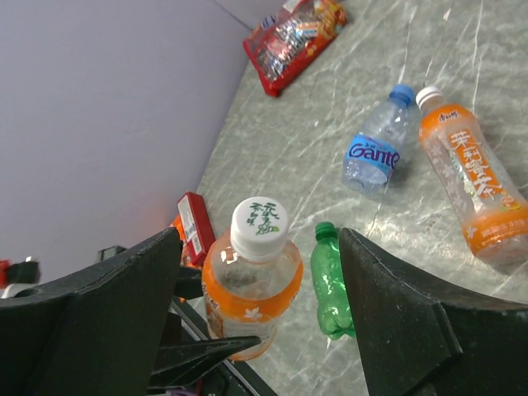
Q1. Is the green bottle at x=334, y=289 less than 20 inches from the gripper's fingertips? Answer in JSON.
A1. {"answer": true}

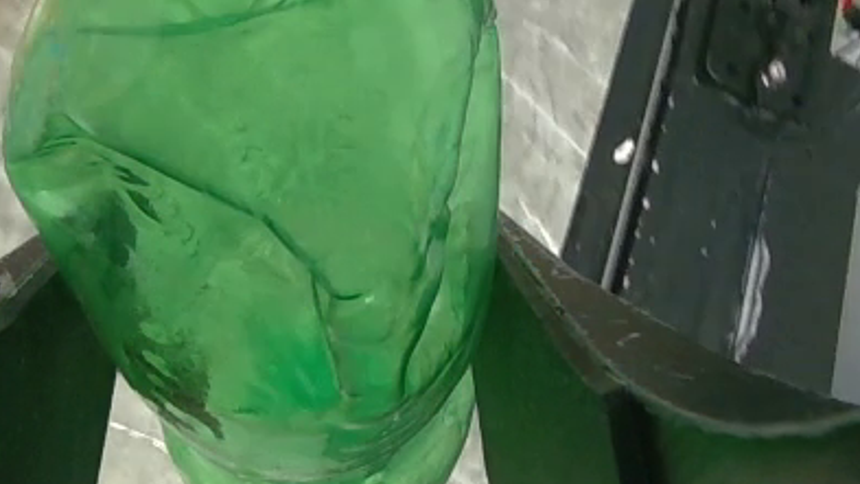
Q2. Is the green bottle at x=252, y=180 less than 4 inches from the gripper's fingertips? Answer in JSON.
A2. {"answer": true}

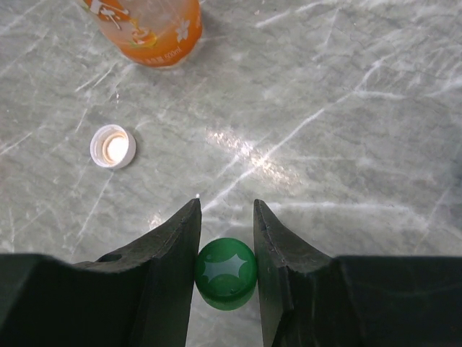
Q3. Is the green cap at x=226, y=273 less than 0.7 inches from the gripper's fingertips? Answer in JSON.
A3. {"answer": false}

